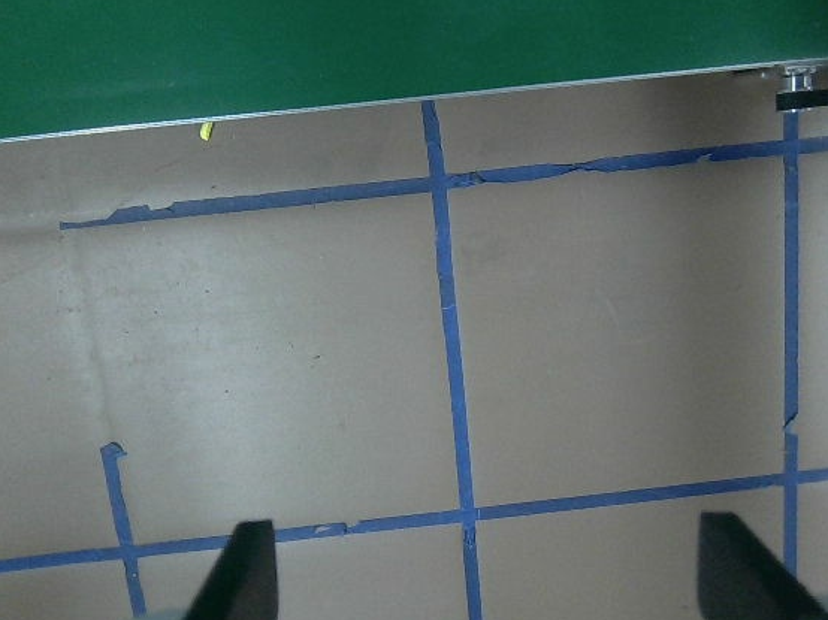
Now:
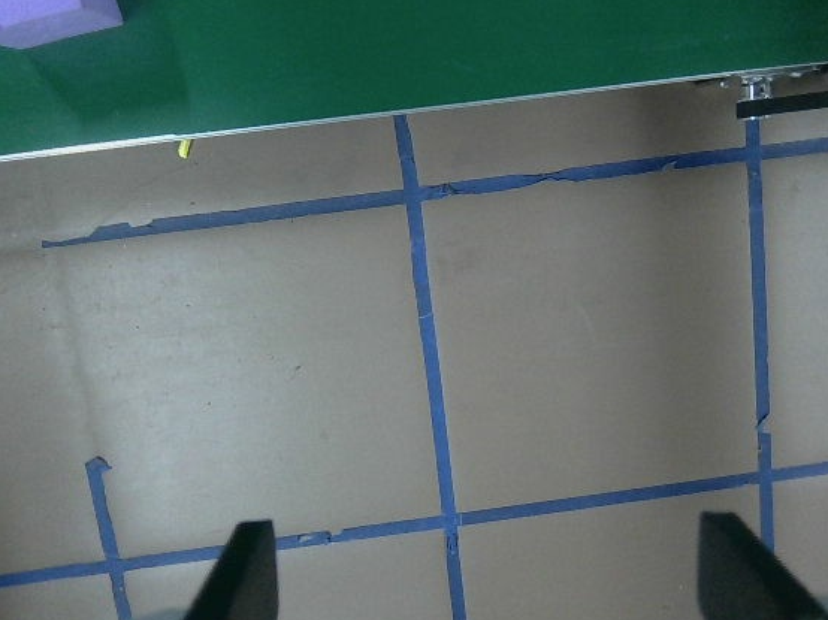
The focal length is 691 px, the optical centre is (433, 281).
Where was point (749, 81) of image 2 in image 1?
[792, 72]
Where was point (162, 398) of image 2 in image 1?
[178, 384]
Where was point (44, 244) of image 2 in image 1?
[62, 225]
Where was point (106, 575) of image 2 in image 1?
[120, 562]
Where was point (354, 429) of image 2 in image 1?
[373, 420]
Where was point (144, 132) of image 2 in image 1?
[167, 112]
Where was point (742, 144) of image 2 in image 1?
[779, 137]
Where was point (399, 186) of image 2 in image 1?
[425, 173]
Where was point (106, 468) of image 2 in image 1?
[121, 454]
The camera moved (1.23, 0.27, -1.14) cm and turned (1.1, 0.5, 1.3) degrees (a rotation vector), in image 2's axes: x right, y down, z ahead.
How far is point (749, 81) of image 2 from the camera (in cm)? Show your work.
In image 1: (792, 72)
Lens distortion: small
Corrected for the turn = (792, 72) rotated by (-1.1, -0.5, -1.3) degrees = (778, 79)
Disparity in x = 778 - 749 = 29 px
Pixels from centre = 778 - 433 = 345 px
Depth = (focal length × move right - pixels from centre × move ahead) / disparity = (691 × 1.23 - 345 × (-1.14)) / 29 = (849.93 - (-393.3)) / 29 = 1243.23 / 29 = 42.9 cm
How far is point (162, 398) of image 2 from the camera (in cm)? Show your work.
In image 1: (178, 384)
Lens distortion: small
Corrected for the turn = (178, 384) rotated by (-1.1, -0.5, -1.3) degrees = (173, 404)
Disparity in x = 173 - 162 = 11 px
Pixels from centre = 173 - 433 = -260 px
Depth = (focal length × move right - pixels from centre × move ahead) / disparity = (691 × 1.23 - (-260) × (-1.14)) / 11 = (849.93 - 296.4) / 11 = 553.53 / 11 = 50.3 cm
